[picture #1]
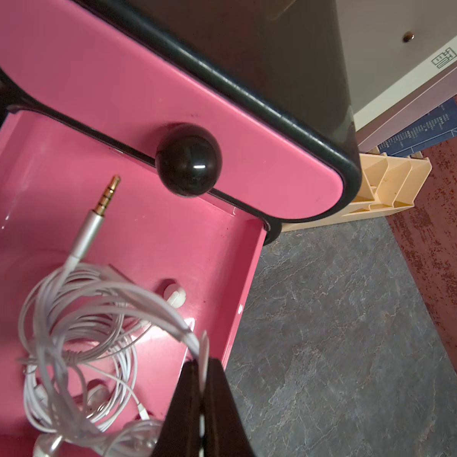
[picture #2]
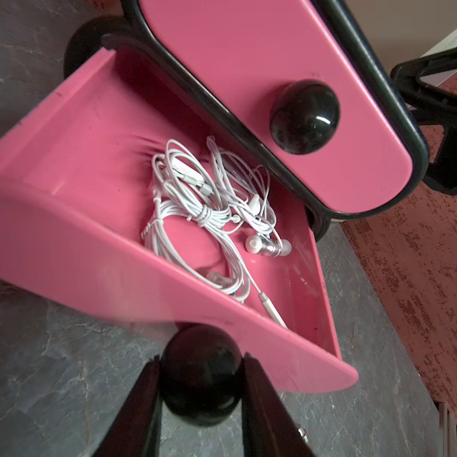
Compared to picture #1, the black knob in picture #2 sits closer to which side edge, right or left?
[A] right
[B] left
A
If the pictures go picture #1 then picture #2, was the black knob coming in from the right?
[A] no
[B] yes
A
